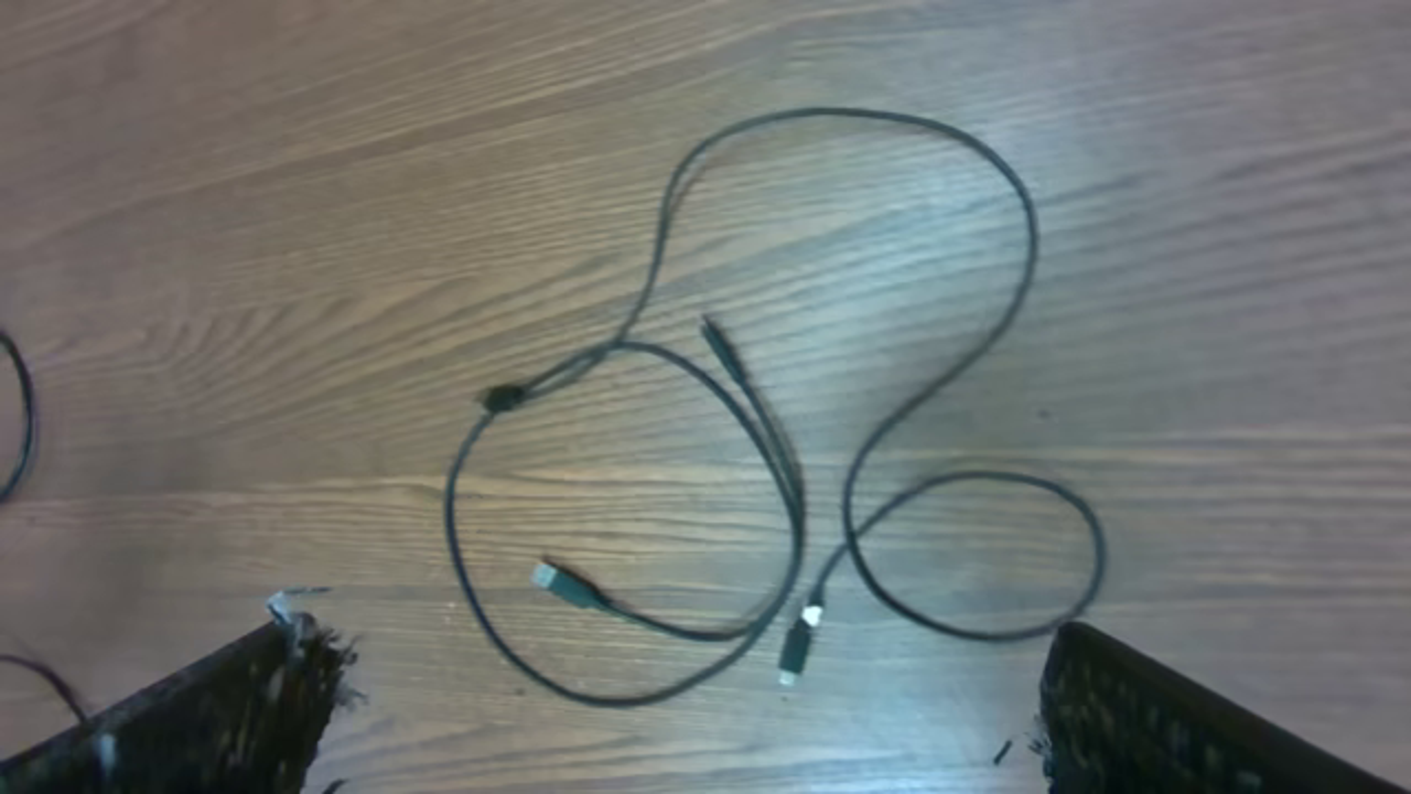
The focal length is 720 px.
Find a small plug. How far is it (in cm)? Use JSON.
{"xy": [556, 576], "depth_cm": 42.2}
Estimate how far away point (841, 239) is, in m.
0.362
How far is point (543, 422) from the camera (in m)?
0.423
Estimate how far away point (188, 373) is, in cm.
50.6
